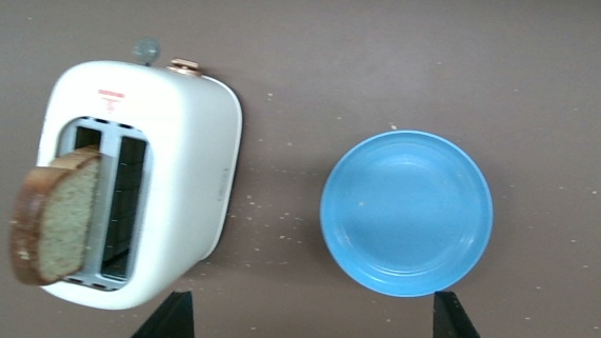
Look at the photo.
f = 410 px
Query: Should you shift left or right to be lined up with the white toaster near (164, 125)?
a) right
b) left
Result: b
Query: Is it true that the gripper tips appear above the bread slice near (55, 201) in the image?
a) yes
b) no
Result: b
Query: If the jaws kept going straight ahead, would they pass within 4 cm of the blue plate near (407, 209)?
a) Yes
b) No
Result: b
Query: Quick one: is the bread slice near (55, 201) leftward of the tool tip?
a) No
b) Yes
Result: b
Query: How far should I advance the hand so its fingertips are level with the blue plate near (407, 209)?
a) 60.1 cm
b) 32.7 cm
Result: b
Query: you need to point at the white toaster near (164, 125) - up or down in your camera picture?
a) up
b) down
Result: a
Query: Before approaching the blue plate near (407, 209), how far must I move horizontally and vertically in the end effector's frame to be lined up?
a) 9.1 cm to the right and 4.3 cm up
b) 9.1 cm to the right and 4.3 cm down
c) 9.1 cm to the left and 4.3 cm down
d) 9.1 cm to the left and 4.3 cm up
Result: b
